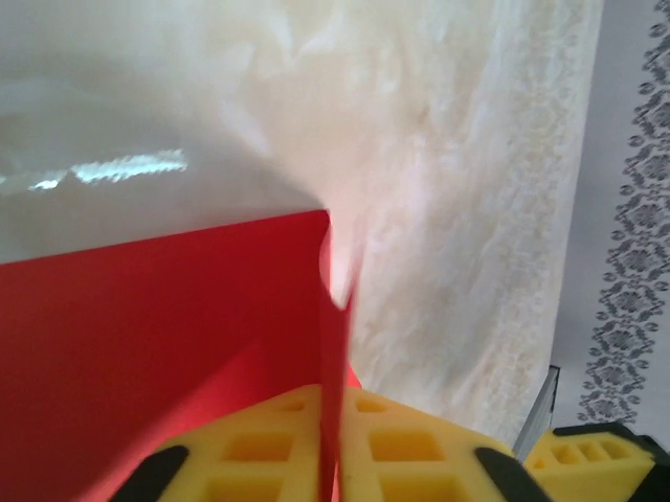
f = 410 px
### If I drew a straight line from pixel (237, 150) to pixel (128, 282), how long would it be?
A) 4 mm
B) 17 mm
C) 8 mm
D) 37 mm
D

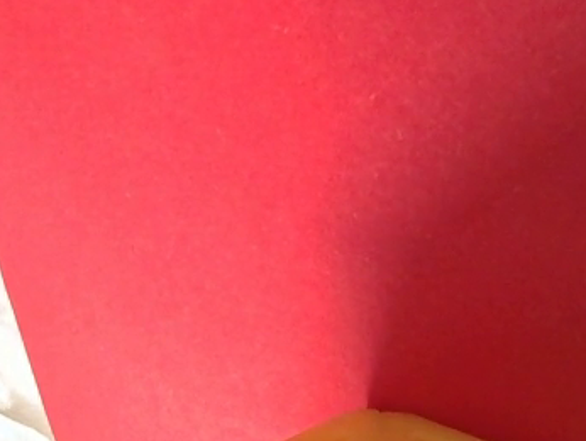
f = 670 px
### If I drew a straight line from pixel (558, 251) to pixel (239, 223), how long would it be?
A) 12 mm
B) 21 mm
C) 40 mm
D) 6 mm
C

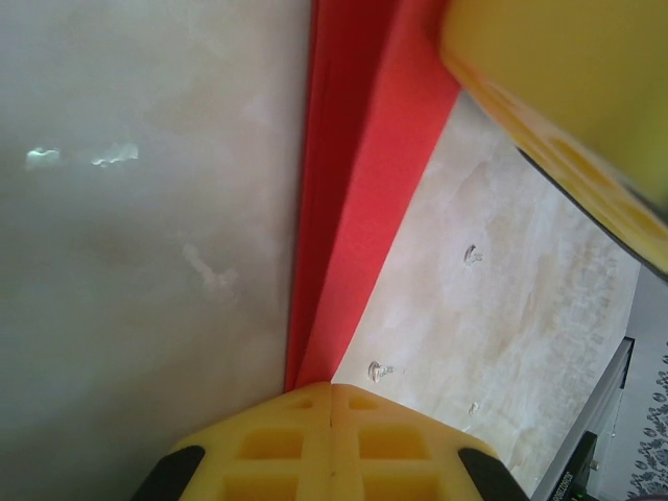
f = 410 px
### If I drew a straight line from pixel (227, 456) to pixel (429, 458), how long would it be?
30 mm

